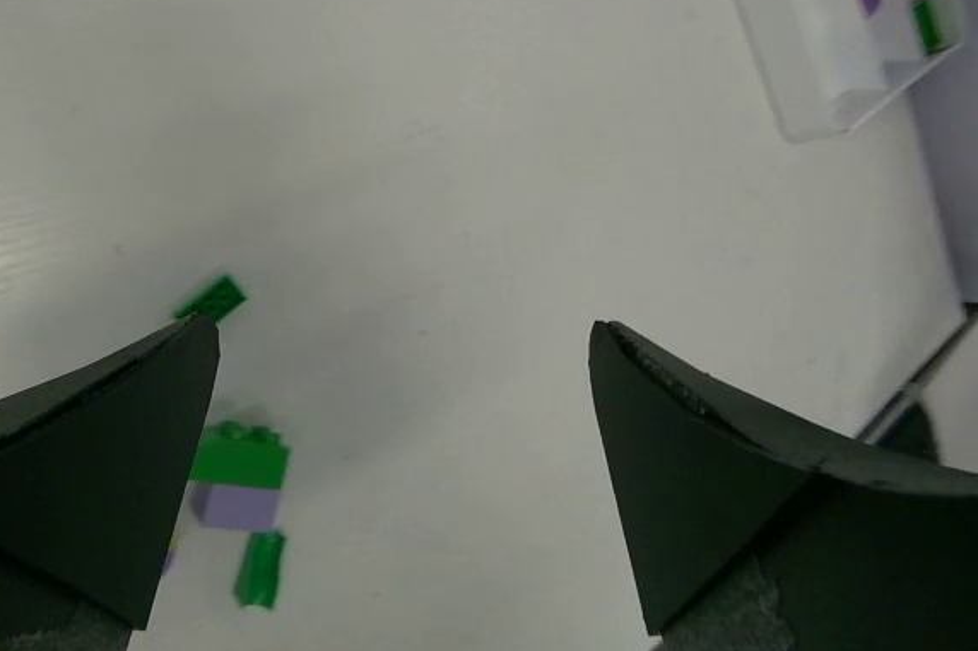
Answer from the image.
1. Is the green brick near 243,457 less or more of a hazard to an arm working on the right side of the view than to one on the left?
Less.
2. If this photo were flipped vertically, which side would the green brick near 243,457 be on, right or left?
Left.
